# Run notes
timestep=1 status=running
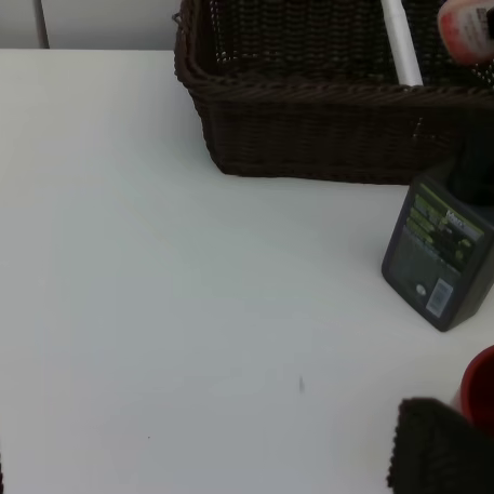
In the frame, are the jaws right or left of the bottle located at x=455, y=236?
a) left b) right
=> a) left
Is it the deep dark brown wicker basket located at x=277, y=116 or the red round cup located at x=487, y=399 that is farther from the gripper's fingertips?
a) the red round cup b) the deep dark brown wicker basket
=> b) the deep dark brown wicker basket
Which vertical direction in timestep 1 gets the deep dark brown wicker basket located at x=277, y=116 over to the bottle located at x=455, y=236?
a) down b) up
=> a) down
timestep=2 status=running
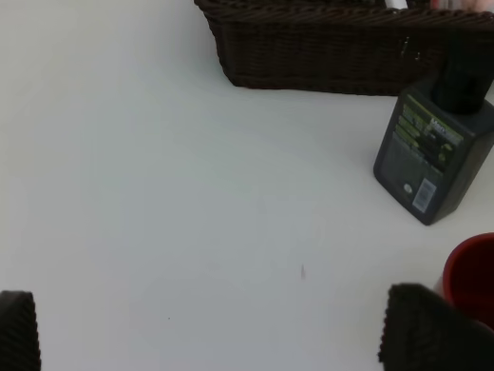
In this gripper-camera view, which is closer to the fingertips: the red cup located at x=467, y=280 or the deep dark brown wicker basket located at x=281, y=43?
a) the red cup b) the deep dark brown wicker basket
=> a) the red cup
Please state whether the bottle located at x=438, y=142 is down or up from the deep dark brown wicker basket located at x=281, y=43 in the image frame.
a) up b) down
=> b) down
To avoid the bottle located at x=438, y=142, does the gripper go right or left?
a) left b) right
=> a) left
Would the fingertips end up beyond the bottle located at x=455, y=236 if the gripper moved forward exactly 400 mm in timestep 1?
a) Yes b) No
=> a) Yes
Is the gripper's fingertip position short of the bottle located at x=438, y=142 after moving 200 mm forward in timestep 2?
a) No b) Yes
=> b) Yes
